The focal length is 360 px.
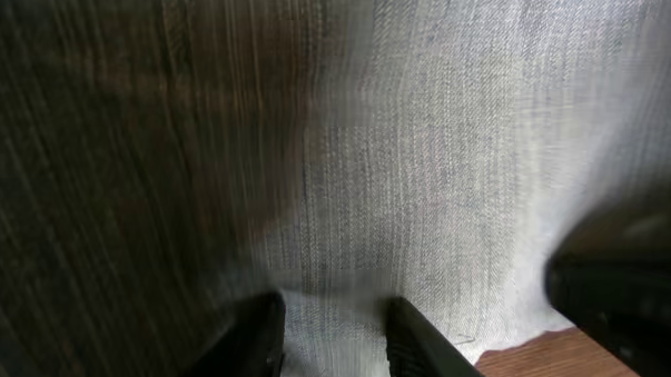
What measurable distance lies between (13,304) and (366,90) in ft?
0.327

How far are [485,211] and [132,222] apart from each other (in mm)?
93

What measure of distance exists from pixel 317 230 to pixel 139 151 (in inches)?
1.80

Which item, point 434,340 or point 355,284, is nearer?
point 434,340

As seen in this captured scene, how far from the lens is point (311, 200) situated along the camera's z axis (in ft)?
0.300

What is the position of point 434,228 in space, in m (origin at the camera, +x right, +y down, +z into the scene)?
(0.028, 0.011, 0.101)

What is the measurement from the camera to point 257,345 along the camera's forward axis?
0.232ft

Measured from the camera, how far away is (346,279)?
101 mm

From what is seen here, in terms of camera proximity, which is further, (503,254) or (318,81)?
(503,254)

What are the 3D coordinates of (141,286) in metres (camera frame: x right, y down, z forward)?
(-0.049, 0.025, 0.092)

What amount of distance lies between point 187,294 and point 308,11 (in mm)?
75

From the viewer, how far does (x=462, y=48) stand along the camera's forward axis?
0.281 feet

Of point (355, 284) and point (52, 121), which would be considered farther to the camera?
point (355, 284)

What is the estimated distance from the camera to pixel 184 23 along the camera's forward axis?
0.241ft

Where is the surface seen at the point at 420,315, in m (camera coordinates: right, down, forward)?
(0.019, 0.028, 0.081)

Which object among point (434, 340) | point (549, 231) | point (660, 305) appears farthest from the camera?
point (549, 231)

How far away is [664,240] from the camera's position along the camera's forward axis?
123mm

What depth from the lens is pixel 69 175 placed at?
8.0cm

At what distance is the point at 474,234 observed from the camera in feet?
0.344

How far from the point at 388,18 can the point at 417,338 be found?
0.068 m

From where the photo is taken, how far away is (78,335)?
0.094 meters

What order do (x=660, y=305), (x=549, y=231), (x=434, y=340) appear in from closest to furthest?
(x=434, y=340) < (x=660, y=305) < (x=549, y=231)
